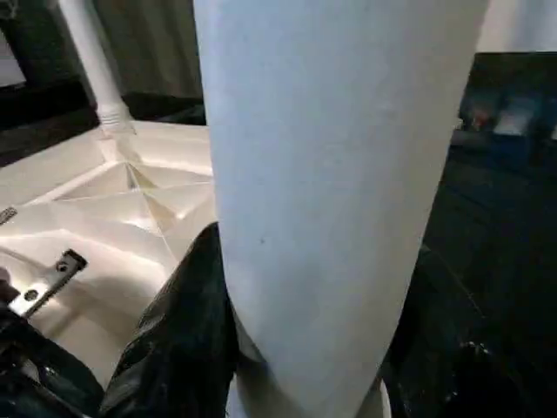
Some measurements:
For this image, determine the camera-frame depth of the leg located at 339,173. About 4.9 centimeters
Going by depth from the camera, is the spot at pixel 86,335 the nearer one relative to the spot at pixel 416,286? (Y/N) N
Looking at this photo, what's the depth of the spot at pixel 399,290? About 6.6 centimeters
